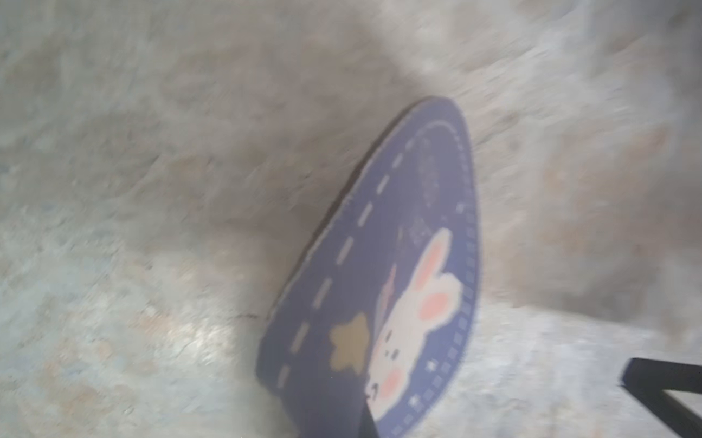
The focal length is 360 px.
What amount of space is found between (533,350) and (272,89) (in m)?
0.191

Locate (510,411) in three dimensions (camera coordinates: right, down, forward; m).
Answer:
(0.090, 0.102, 0.217)

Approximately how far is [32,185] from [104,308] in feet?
0.162

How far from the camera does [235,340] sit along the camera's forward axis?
0.526 feet

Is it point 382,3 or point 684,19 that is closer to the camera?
point 382,3

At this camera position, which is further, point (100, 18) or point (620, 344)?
point (620, 344)

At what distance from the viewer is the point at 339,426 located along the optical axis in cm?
7.9

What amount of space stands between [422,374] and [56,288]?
158 mm

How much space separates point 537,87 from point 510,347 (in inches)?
5.11

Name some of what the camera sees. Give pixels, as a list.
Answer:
- navy bunny coaster (395, 275)

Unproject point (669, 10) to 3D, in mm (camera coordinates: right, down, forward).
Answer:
(167, -103, 187)

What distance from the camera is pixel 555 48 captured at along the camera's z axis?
0.173 meters

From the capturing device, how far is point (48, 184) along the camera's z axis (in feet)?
0.417

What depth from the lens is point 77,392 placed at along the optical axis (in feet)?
0.481

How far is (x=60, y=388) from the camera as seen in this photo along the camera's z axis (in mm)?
144

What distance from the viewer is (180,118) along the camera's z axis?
13.4 centimetres

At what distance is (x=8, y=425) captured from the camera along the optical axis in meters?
0.142

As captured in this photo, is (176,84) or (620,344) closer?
(176,84)
